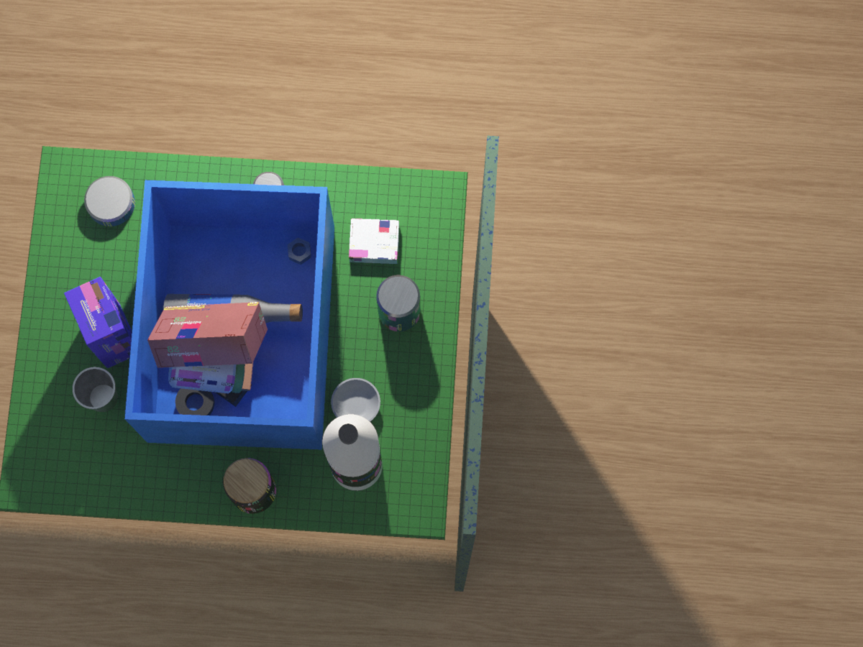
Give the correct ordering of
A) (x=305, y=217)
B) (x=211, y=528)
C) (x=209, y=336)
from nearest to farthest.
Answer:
(x=209, y=336) < (x=305, y=217) < (x=211, y=528)

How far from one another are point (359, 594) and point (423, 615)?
0.150m

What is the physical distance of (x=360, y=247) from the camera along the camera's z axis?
2.968 meters

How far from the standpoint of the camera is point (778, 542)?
149.21 inches

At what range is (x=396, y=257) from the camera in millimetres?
2964

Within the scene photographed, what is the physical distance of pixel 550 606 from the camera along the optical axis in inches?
147.88

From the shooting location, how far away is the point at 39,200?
3.018 metres

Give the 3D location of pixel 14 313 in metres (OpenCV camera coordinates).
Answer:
(-0.963, -0.022, 3.915)

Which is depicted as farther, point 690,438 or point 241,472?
point 690,438

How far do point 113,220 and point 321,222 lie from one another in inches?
16.76

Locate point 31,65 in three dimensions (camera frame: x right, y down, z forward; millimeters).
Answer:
(-957, -618, 4061)

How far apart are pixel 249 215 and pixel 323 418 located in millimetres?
372

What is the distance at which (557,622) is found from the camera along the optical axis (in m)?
3.748

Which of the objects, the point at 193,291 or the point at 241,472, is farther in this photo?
the point at 193,291

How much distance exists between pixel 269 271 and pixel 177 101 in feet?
3.890

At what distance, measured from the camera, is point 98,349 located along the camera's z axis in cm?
281.8

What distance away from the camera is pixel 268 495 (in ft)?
9.211
